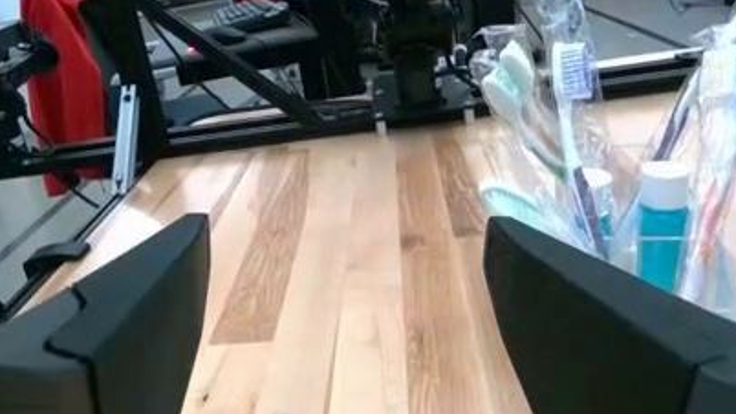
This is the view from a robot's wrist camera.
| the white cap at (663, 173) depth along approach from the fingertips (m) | 0.182 |
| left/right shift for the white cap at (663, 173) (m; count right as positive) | 0.180 |
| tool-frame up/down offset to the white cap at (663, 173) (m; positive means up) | -0.067 |
